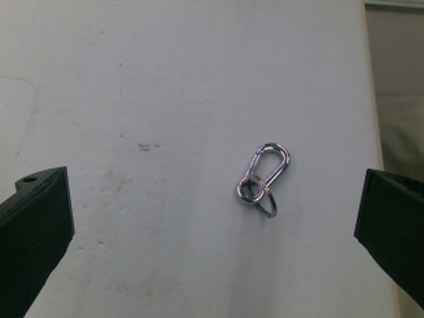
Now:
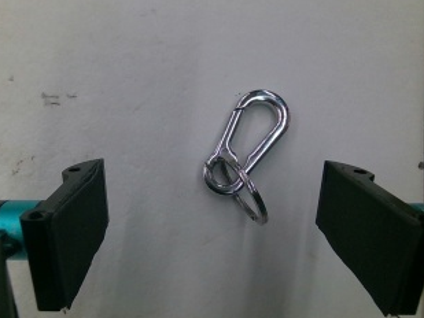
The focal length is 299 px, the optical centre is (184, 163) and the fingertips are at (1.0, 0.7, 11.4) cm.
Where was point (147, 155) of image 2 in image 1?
[201, 180]
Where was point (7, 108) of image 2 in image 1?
[117, 152]
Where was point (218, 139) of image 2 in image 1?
[246, 170]
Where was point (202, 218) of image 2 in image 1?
[236, 219]
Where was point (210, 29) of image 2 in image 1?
[240, 110]
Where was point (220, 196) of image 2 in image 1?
[248, 204]
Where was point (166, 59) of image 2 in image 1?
[214, 126]
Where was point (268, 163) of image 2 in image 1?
[276, 186]
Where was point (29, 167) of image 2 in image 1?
[128, 186]
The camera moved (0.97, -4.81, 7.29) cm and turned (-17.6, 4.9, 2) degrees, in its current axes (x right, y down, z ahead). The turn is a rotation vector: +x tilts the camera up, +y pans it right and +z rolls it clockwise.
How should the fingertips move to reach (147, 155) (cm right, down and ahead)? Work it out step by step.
Match in image 1: (201, 180)
Lens distortion: small
Corrected for the turn = (201, 180) rotated by (17.6, -4.9, -2) degrees = (174, 86)
Disparity in y = 86 - 155 = -69 px
Pixels from centre = 86 - 163 = -77 px
Depth = (focal length × move down - pixels from centre × move ahead) / disparity = (299 × (-4.81) - (-77) × 7.29) / (-69) = (-1438.19 - (-561.33)) / (-69) = -876.86 / (-69) = 12.7 cm
Right of the camera = (x - centre x) × depth / focal length = (147 - 184) × 12.7 / 299 = -1.6 cm
Down from the camera = (y - centre y) × depth / focal length = (155 - 163) × 12.7 / 299 = -0.3 cm
From the fingertips = (right, down, depth) - fingertips = (-1.6, -0.3, 12.7) - (1.0, 0.7, 11.4) = (-2.6, -1.0, 1.3) cm
Between the fingers? no
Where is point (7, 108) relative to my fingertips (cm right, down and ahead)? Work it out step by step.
Match in image 1: (117, 152)
Lens distortion: small
Corrected for the turn = (117, 152) rotated by (17.6, -4.9, -2) degrees = (82, 57)
Disparity in x = 82 - 7 = 75 px
Pixels from centre = 82 - 184 = -102 px
Depth = (focal length × move right - pixels from centre × move ahead) / disparity = (299 × 0.97 - (-102) × 7.29) / 75 = (290.03 - (-743.58)) / 75 = 1033.61 / 75 = 13.8 cm
Right of the camera = (x - centre x) × depth / focal length = (7 - 184) × 13.8 / 299 = -8.2 cm
Down from the camera = (y - centre y) × depth / focal length = (108 - 163) × 13.8 / 299 = -2.5 cm
From the fingertips = (right, down, depth) - fingertips = (-8.2, -2.5, 13.8) - (1.0, 0.7, 11.4) = (-9.2, -3.2, 2.4) cm
Between the fingers? no
